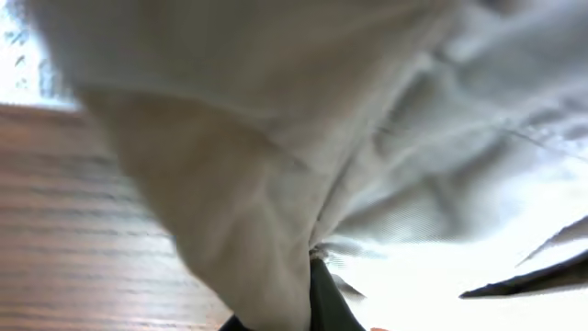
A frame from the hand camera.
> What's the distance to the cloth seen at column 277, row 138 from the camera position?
8.4 centimeters
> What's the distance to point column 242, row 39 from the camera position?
6.9 centimeters
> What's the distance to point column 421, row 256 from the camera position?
11.9 centimeters
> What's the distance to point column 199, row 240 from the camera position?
8.9 centimeters
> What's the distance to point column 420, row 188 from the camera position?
10.6 centimeters
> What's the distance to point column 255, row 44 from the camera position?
7.0 centimeters
